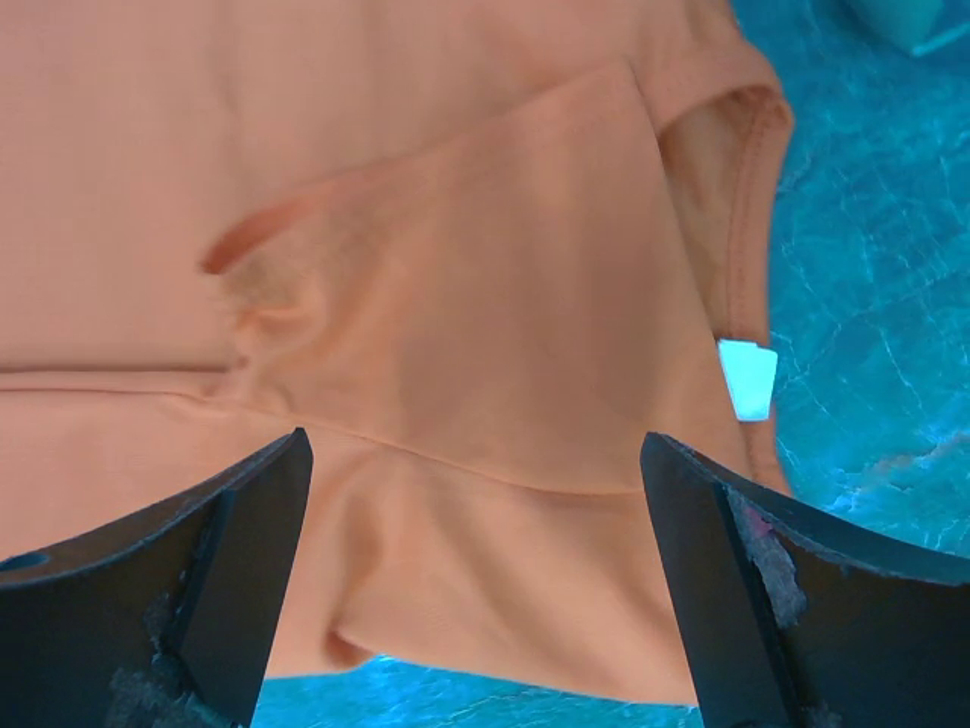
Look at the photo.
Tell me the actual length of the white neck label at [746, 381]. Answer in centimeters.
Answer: 2.8
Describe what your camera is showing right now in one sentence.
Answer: A plain orange garment lies partly folded on a blue-green marbled surface, with a small white tag at its right edge and two dark gripper fingers in the lower corners.
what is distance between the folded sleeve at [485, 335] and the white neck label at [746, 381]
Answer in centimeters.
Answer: 9.0
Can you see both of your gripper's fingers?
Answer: Yes, both are visible.
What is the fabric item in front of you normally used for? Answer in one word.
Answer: Wearing
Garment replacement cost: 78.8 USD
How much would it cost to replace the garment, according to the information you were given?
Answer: Replacing the garment would cost 78.8 USD.
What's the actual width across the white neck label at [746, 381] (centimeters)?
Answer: 1.6
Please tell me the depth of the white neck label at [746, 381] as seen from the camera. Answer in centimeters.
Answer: 20.1
